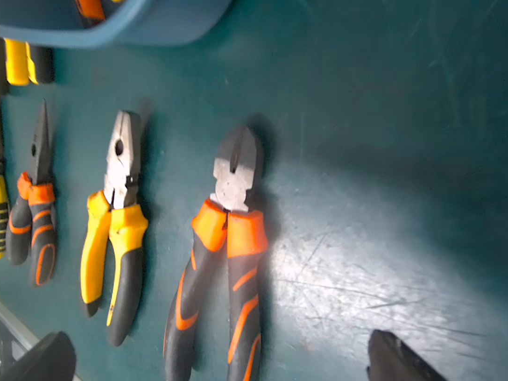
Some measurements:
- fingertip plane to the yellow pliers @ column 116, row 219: 4 inches
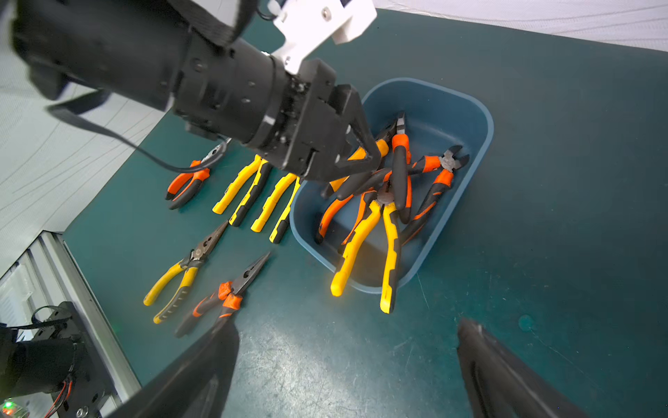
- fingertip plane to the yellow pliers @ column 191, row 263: 9 inches
